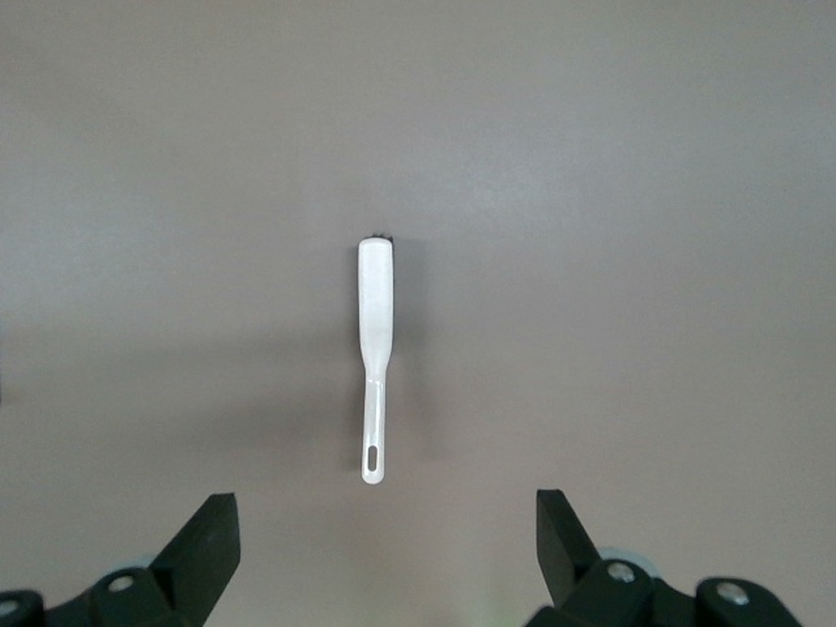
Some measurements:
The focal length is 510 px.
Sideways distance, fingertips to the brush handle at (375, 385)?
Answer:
Roughly 1.5 inches left for the brush handle at (375, 385).
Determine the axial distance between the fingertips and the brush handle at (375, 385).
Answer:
16.2 inches along the approach axis.
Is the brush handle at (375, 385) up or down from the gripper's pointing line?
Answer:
In the gripper's frame, the vertical direction toward the brush handle at (375, 385) is down.
